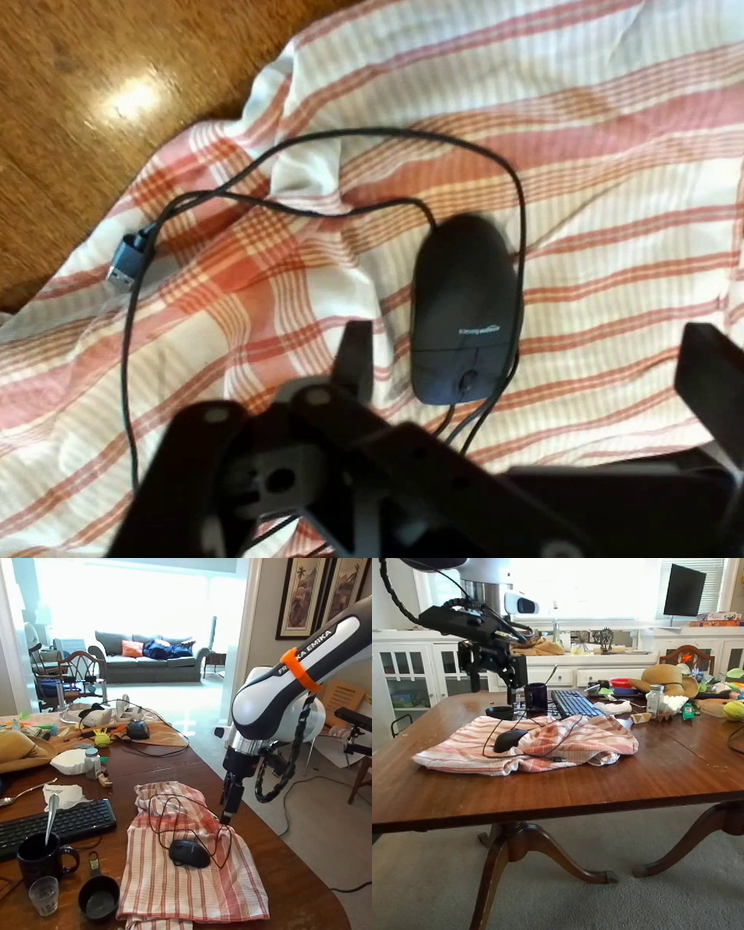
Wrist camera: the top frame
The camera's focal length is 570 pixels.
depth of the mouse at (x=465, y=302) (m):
0.278
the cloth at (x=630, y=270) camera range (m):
0.309
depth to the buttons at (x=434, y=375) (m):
0.298
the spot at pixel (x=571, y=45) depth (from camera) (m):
0.241
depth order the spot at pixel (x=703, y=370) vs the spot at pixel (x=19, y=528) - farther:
spot at pixel (x=19, y=528)
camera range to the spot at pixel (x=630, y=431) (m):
0.348
